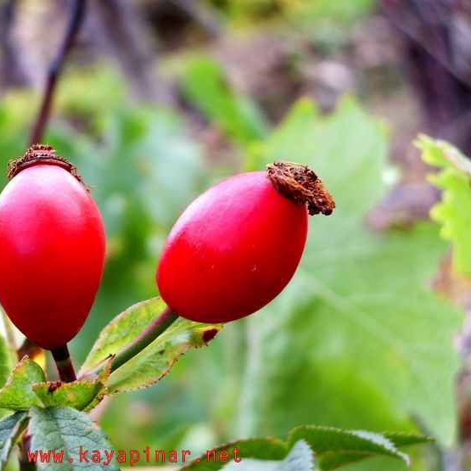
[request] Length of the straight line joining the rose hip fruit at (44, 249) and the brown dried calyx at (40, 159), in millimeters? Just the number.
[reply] 13
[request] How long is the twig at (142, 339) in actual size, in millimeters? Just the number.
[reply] 12
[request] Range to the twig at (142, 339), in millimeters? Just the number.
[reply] 119
